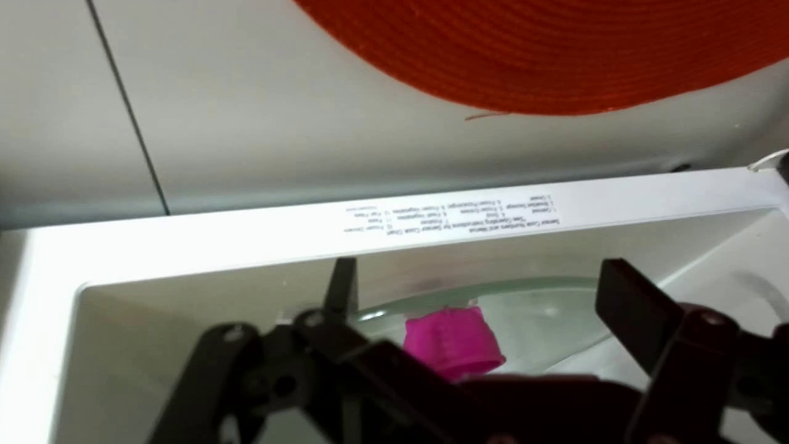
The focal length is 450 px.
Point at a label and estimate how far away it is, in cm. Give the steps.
Pixel: (508, 213)
Edges: (345, 219), (558, 211)
Size in pixels = √((558 - 345)² + (219 - 211)²) = 213 px
Real size ≈ 11.9 cm
Distance from the camera = focal length × real size / size in pixels = 450 × 11.9 / 213 = 25.1 cm
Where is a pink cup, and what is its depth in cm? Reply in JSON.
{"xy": [450, 338], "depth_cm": 24.6}
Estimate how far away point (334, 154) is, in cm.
24.6
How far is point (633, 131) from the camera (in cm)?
28.2
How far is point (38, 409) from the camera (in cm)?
17.3
